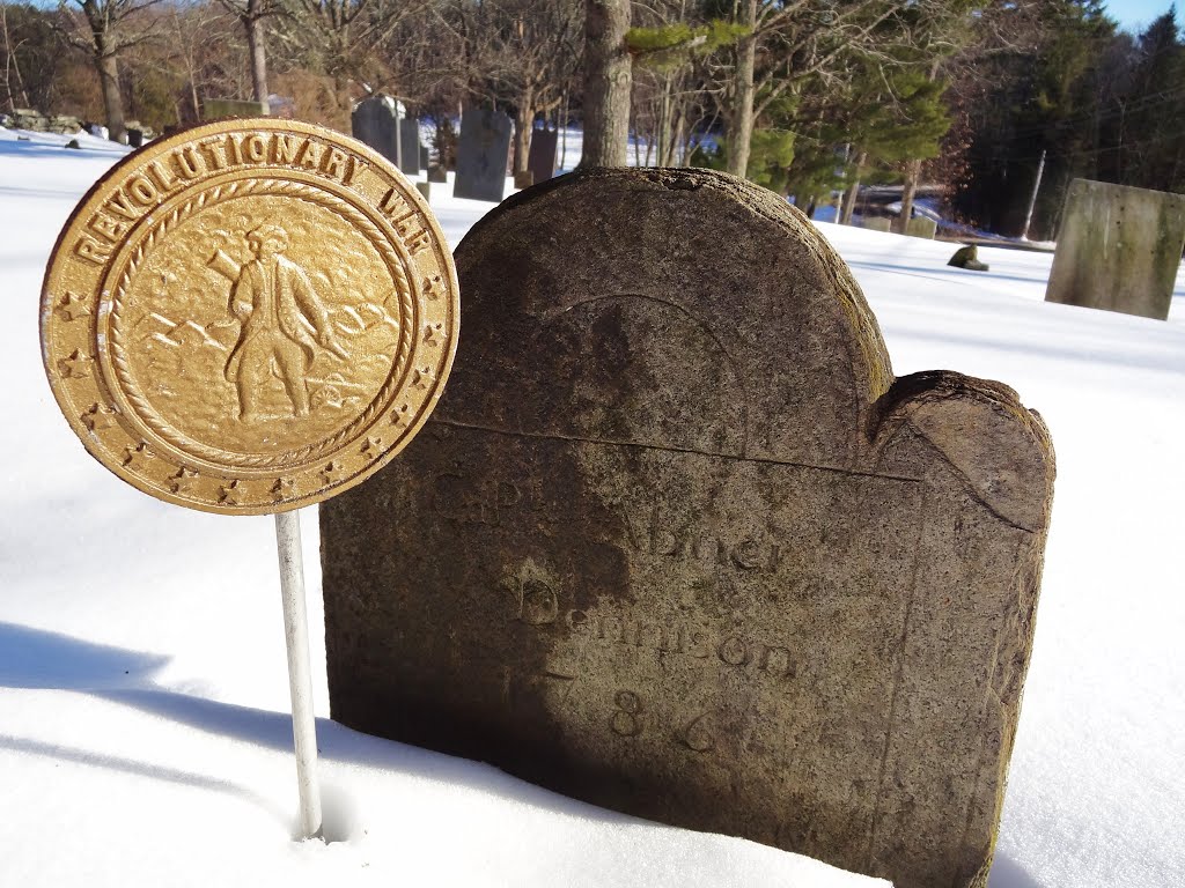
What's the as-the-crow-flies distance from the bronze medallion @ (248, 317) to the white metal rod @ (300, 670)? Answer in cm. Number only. 19.8
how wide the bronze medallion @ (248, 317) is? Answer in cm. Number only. 19.8
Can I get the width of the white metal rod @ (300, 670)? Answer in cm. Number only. 1.2
